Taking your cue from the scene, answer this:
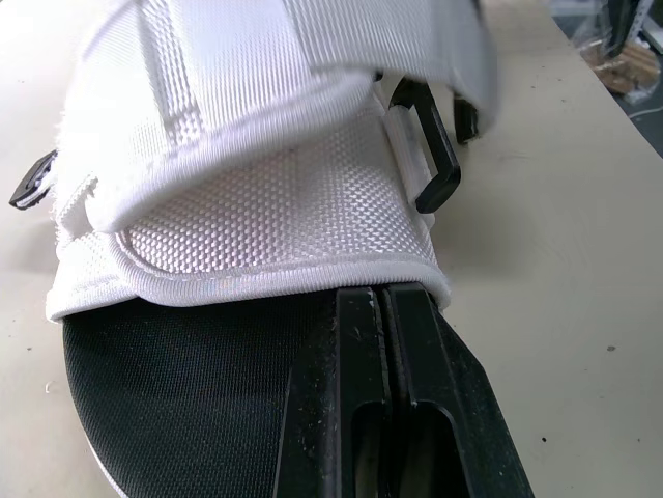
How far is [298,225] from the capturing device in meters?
0.087

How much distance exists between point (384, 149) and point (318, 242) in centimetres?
3.7

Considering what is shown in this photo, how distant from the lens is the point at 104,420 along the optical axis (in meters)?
0.097

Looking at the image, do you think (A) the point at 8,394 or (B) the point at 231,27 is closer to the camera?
(B) the point at 231,27

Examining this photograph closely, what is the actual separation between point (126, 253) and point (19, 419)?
5.8cm

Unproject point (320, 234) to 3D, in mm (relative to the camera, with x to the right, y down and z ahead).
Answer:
(-3, -3, 86)

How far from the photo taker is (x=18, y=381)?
10.9 centimetres

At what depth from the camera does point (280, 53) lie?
0.249 ft

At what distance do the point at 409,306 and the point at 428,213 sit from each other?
1.65 inches

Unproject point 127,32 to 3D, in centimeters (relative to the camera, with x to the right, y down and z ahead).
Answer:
(-4.5, -4.8, 8.8)

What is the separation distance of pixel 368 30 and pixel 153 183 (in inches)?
2.02

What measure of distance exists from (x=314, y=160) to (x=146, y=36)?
4.4 cm

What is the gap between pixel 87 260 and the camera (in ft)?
0.333

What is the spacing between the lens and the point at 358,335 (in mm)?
66

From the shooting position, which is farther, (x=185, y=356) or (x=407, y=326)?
(x=185, y=356)

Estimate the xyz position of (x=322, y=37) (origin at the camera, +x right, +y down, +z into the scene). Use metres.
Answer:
(-0.002, -0.040, 0.076)

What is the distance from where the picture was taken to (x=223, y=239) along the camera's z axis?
3.40 inches

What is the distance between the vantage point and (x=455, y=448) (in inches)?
2.09

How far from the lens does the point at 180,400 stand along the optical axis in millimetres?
97

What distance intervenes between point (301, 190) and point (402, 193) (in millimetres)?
27

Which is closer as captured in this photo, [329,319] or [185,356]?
[329,319]
